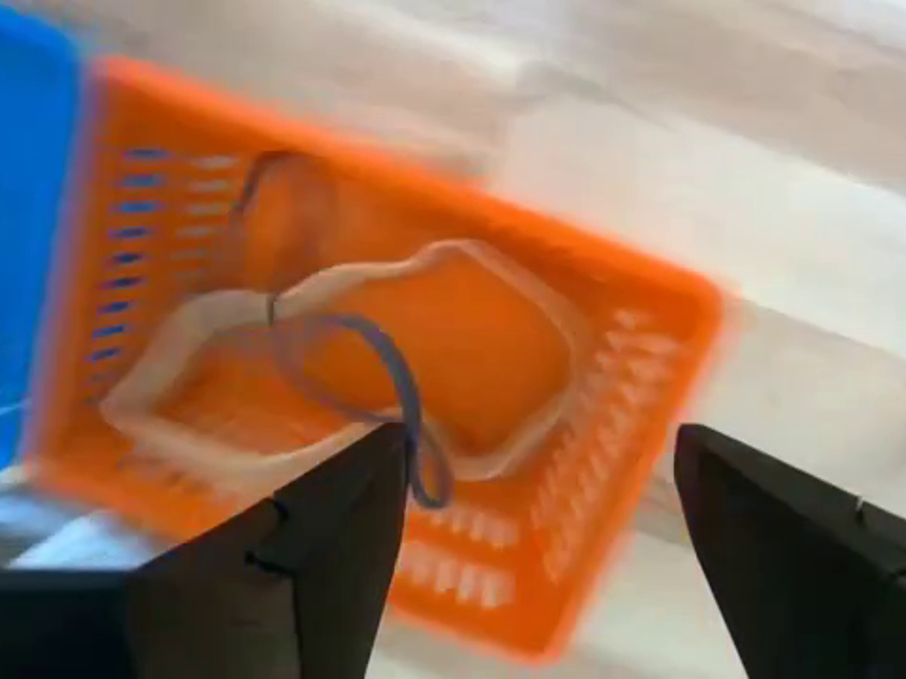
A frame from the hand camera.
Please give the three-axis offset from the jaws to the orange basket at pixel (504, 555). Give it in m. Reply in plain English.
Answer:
0.005 m left, 0.075 m down and 0.062 m forward to reach the orange basket at pixel (504, 555).
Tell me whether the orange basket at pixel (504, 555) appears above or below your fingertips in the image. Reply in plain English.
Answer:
In the image, the orange basket at pixel (504, 555) is below the fingertips.
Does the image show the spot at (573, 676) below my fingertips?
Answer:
Yes.
